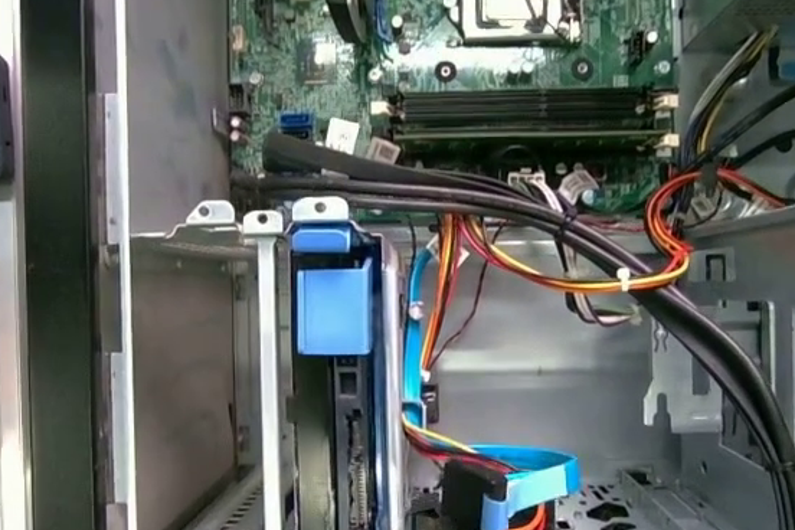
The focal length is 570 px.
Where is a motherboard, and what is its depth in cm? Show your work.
Pixel: (507, 55)
Endpoints: (231, 66), (674, 66)
Size in pixels = 674 - 231 = 443 px
Physical size ≈ 24.3 cm
Distance = focal length * physical size / size in pixels = 570 * 24.3 / 443 = 31.3 cm
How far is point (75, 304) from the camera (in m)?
0.16
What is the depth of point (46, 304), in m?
0.16
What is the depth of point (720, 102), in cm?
30.0
